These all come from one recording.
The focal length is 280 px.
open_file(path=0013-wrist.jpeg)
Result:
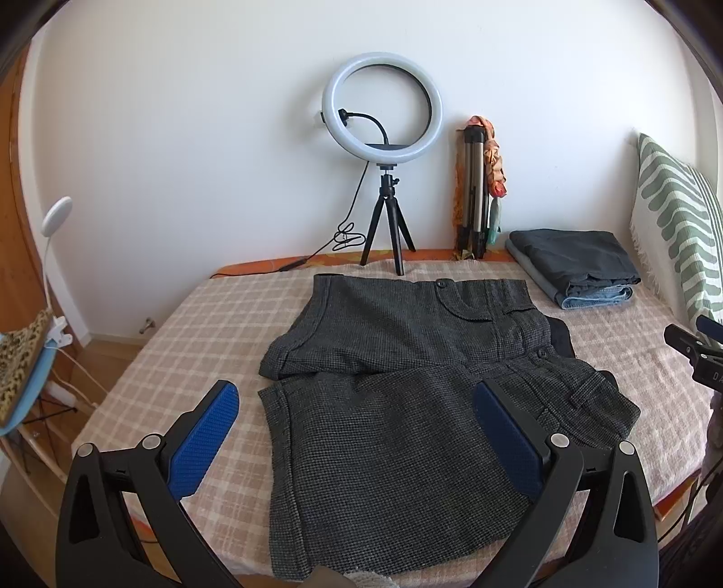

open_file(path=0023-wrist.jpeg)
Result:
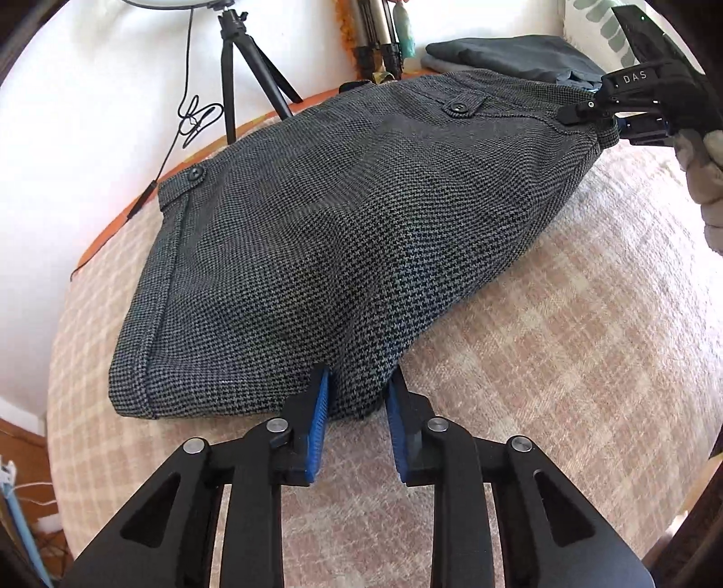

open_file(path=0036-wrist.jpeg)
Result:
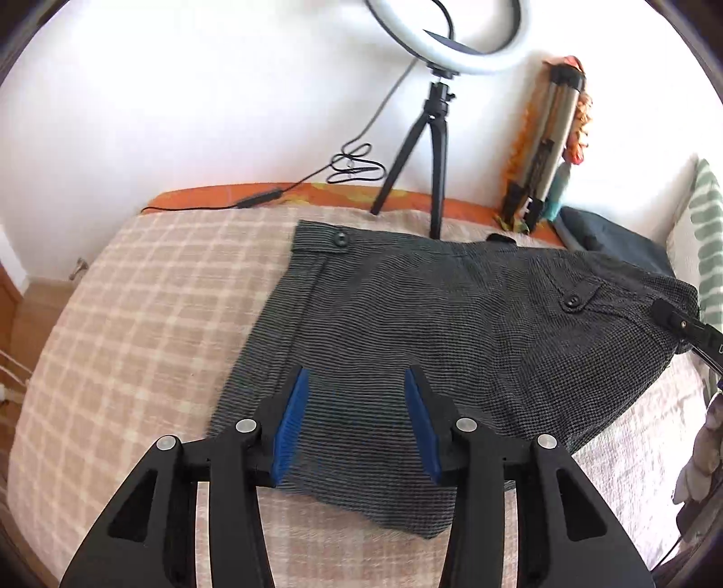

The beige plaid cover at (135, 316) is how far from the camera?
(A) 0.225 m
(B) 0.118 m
(A)
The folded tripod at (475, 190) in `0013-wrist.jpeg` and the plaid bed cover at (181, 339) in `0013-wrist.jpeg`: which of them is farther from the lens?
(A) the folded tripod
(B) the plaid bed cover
(A)
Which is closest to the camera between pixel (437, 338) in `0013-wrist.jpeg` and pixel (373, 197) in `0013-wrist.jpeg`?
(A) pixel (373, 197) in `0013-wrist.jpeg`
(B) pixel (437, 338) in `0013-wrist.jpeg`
(B)
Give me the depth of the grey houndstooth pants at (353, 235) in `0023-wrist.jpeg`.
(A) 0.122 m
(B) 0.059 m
(A)
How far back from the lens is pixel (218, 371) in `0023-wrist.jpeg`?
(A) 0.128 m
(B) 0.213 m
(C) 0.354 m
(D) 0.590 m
(A)
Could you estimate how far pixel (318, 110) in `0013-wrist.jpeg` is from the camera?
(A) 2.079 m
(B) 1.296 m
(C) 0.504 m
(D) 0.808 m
(C)
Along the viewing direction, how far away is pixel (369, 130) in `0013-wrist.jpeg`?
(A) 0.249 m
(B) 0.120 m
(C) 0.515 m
(C)
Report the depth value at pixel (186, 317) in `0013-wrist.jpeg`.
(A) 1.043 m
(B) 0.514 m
(B)
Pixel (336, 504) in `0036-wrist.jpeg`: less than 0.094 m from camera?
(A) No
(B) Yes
(A)
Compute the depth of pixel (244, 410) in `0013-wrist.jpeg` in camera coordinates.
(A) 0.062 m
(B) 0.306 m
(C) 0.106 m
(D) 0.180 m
(B)
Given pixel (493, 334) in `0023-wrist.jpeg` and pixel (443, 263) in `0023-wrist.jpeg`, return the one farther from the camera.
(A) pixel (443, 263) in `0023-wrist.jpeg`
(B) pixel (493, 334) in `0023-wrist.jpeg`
(B)
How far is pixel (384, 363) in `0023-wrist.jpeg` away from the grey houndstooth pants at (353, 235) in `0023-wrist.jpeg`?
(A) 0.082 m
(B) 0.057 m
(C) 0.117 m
(B)
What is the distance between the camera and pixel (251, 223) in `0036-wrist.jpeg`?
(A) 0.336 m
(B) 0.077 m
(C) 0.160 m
(A)
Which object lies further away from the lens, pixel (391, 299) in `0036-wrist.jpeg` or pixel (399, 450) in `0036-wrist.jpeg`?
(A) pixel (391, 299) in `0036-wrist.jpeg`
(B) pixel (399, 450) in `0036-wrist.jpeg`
(A)
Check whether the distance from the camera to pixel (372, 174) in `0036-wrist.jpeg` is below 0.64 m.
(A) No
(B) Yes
(B)
